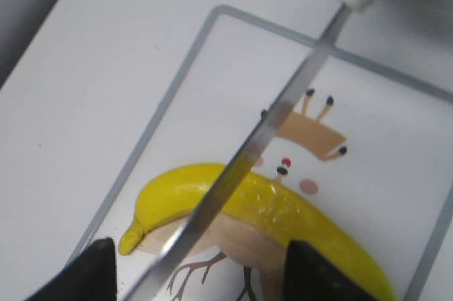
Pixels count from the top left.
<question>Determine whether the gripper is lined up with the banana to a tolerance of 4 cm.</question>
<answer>No.</answer>
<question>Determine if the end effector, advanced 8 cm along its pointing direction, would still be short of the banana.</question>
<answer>Yes.</answer>
